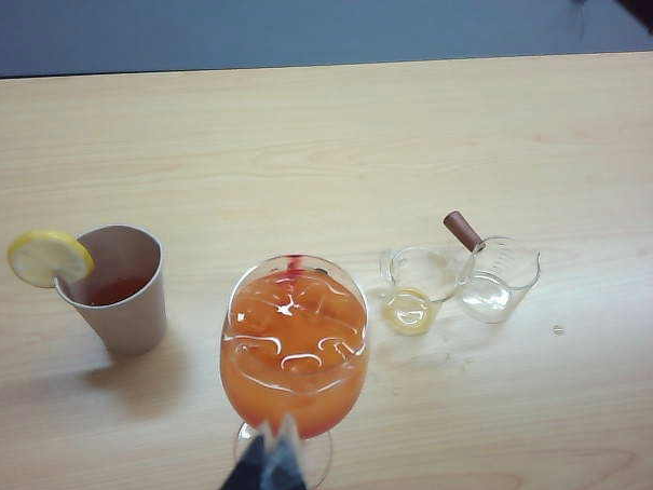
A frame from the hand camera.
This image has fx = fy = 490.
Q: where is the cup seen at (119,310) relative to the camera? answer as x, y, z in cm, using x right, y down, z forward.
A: (-13.9, 3.5, 34.5)
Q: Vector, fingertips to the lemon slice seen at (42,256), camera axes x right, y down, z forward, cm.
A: (-18.0, -4.1, 24.5)
